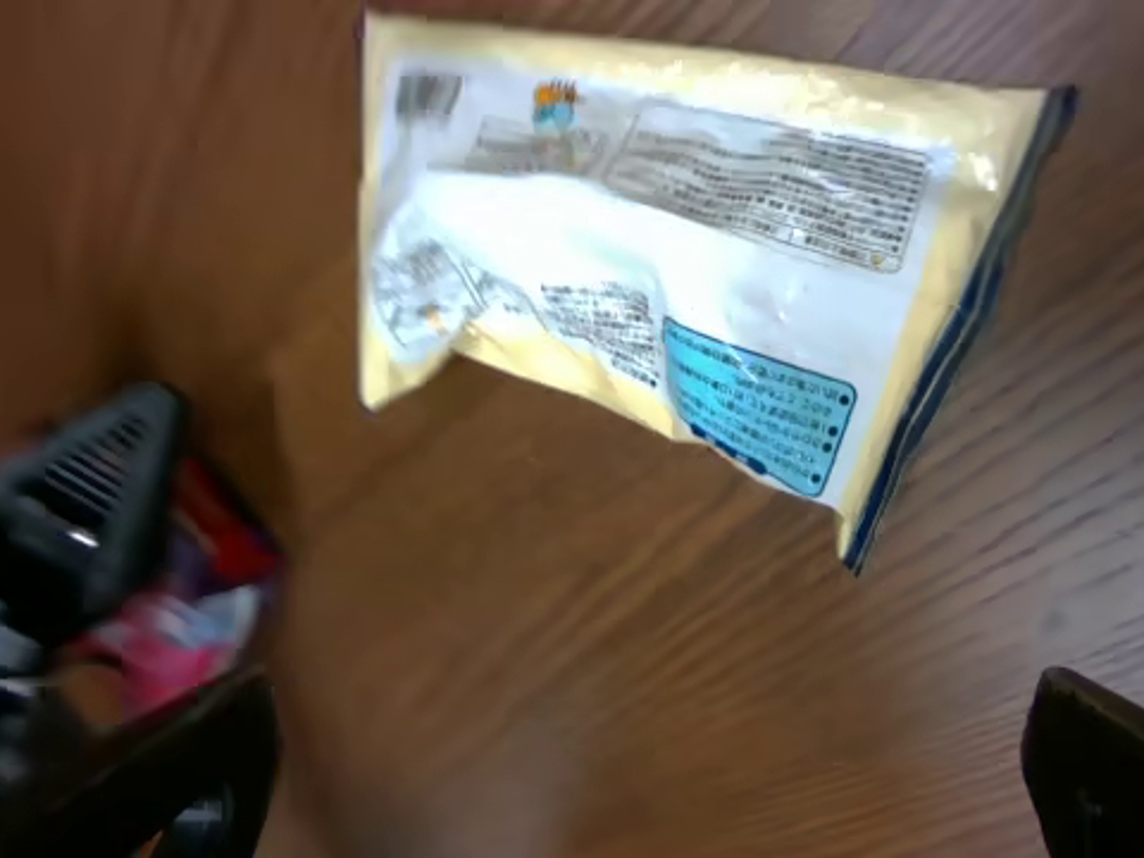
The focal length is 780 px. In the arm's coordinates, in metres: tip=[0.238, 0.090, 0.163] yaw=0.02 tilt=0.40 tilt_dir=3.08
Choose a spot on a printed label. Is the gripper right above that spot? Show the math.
Printed label: pixel (768, 408)
Where the gripper would land: (843, 378)
Gap right in the image ≈ -0.018 m
Gap up in the image ≈ -0.010 m
Image right, in the arm's axes = (cos(yaw), sin(yaw)) = (cos(0.02), sin(0.02)) = (1.000, 0.020)
Image up, in the arm's axes = (-sin(yaw), cos(yaw)) = (-0.020, 1.000)
Move = gap right × image right + gap up × image up = -0.018 × (1.000, 0.020) + (-0.010) × (-0.020, 1.000) = (-0.018, -0.010) m
Goal = tip + move = (0.238, 0.090) + (-0.018, -0.010) = (0.220, 0.080) m
Length of the move = √((-0.018)² + (-0.010)²) = 0.021 m
Lined up (within 0.02 m)? 0.021 ≥ 0.02, so no
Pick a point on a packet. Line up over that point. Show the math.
Packet: pixel (694, 229)
Where the gripper would land: (843, 378)
Gap right in the image ≈ -0.044 m
Gap up in the image ≈ 0.036 m
Image right, in the arm's axes = (cos(yaw), sin(yaw)) = (cos(0.02), sin(0.02)) = (1.000, 0.020)
Image up, in the arm's axes = (-sin(yaw), cos(yaw)) = (-0.020, 1.000)
Move = gap right × image right + gap up × image up = -0.044 × (1.000, 0.020) + 0.036 × (-0.020, 1.000) = (-0.045, 0.035) m
Goal = tip + move = (0.238, 0.090) + (-0.045, 0.035) = (0.193, 0.125) m
Length of the move = √((-0.045)² + 0.035²) = 0.057 m
Already lined up (within 0.02 m)? 0.057 ≥ 0.02, so no
